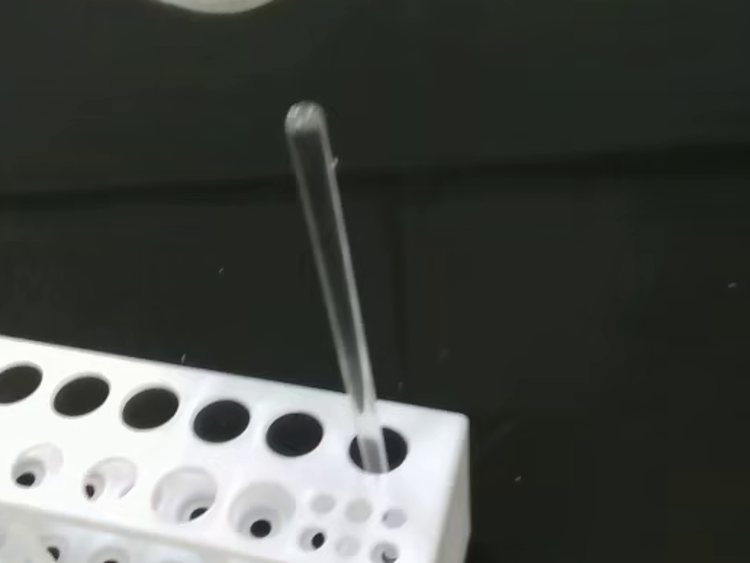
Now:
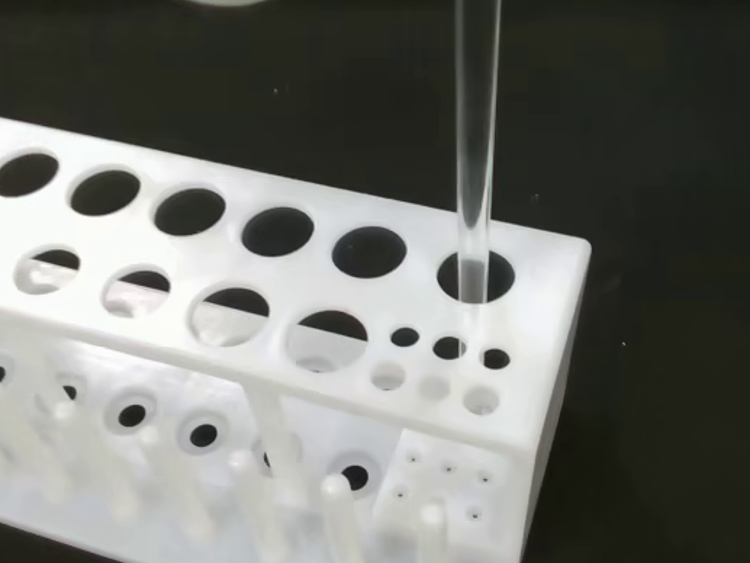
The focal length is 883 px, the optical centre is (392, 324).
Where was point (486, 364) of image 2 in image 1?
[388, 523]
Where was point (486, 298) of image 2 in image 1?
[386, 468]
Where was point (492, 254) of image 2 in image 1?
[387, 432]
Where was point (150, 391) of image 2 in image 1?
[122, 548]
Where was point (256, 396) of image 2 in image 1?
[209, 559]
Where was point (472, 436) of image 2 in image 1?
out of view
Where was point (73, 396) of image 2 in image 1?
[57, 557]
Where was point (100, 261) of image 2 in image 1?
[80, 457]
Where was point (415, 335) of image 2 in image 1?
[333, 502]
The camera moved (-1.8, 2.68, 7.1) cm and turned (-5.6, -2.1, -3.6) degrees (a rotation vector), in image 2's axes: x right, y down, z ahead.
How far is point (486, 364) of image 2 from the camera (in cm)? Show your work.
Match in image 1: (388, 523)
Lens distortion: small
Without the rotation = (388, 523) rotated by (5.6, 2.1, 3.6) degrees = (411, 434)
Shift in x = 411 - 486 = -75 px
Pixels from centre = 411 - 392 = 19 px
Depth = (focal length * move right - pixels from centre * move ahead) / shift = (883 * (-1.8) - 19 * 7.1) / (-75) = (-1589.4 - 134.9) / (-75) = -1724.3 / (-75) = 23.0 cm
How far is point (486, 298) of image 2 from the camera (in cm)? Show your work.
Match in image 1: (386, 468)
Lens distortion: small
Without the rotation = (386, 468) rotated by (5.6, 2.1, 3.6) degrees = (412, 381)
Shift in y = 381 - 298 = 83 px
Pixels from centre = 381 - 324 = 57 px
Depth = (focal length * move down - pixels from centre * move ahead) / shift = (883 * 2.68 - 57 * 7.1) / 83 = (2366.44 - 404.7) / 83 = 1961.74 / 83 = 23.6 cm
